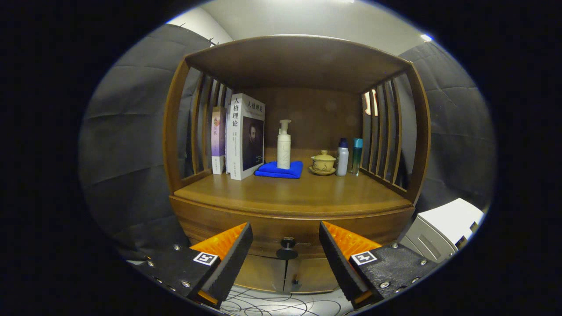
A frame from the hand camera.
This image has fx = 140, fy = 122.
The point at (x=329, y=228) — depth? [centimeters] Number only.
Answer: 13.2
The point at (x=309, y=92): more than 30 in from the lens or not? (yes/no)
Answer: no
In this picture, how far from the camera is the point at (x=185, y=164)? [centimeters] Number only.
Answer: 74.3
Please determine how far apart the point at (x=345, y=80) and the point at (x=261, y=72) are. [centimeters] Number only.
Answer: 26.9
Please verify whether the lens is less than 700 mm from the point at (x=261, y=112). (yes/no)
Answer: yes
